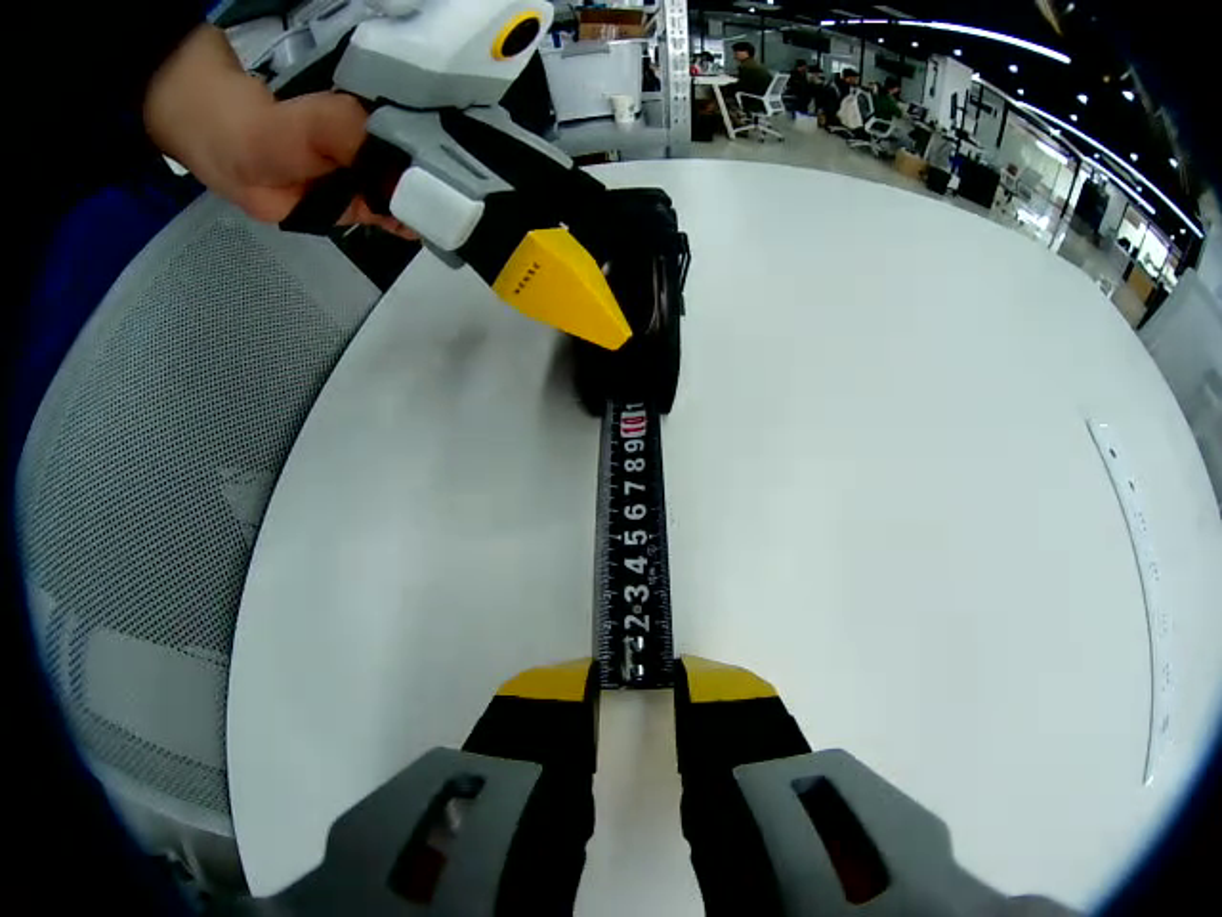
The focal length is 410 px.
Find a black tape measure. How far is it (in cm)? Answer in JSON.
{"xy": [634, 635], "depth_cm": 11.4}
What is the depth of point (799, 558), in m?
0.141
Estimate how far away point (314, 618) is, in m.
0.139
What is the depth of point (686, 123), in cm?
67.1
